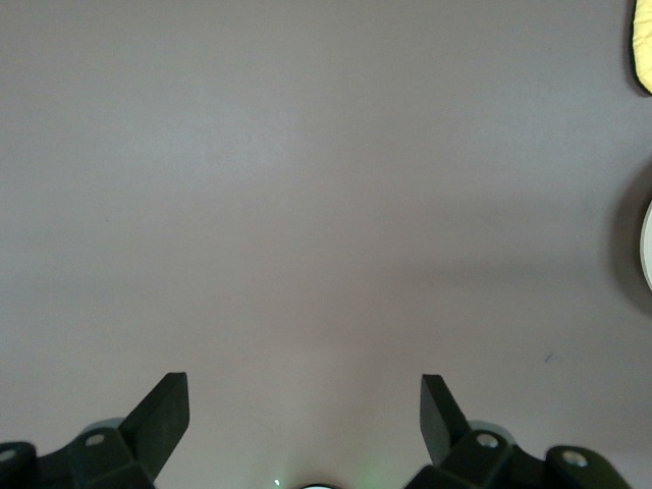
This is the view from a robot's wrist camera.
Need depth of the point at (157, 468) from the camera. Roughly is fine. Use a full sentence.
From the lens, the point at (157, 468) is about 12 centimeters away.
Which is nearer to the camera, would you say: the point at (405, 434) or the point at (211, 54)? Use a full sentence.
Out of the point at (405, 434) and the point at (211, 54), closest to the camera is the point at (211, 54).
How far from the camera would you say the point at (531, 253) is? Roughly is fine. Use a full sentence.
Looking through the camera, the point at (531, 253) is about 61 centimeters away.
Are the camera and the point at (349, 261) more than 150 centimeters apart?
no
What distance is the point at (332, 365) from the camera at? Roughly is fine. Use a full sentence.
Looking through the camera, the point at (332, 365) is about 66 centimeters away.
